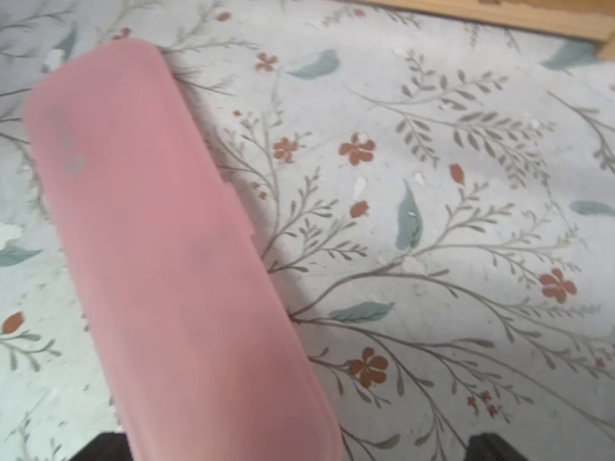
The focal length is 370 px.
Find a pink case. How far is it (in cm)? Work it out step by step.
Pixel: (227, 416)
Edge pixels: (92, 333), (260, 260)
Apparent size = sqrt((260 - 92)^2 + (333 - 260)^2) = 183 px
Real size ≈ 8.0 cm
Distance = focal length * real size / apparent size = 370 * 8.0 / 183 = 16.2 cm
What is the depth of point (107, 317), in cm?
16.3
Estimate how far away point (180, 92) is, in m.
0.200
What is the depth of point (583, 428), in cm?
14.7
